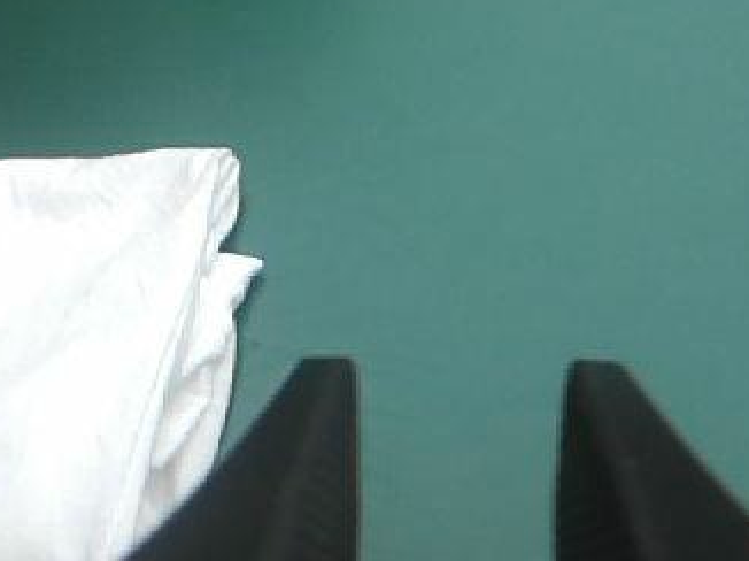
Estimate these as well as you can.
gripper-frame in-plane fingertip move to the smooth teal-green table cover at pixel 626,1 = 7.0 cm right, then 3.6 cm down
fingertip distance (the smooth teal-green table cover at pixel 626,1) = 35.7 cm
